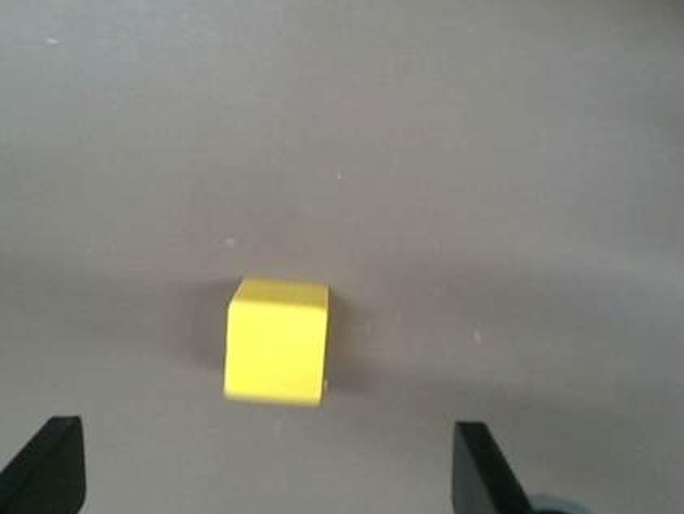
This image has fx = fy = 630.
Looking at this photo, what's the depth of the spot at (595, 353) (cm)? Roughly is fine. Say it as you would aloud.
Thirty-seven centimetres
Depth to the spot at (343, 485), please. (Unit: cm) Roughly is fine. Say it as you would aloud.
Thirty-nine centimetres
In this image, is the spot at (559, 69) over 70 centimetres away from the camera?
No
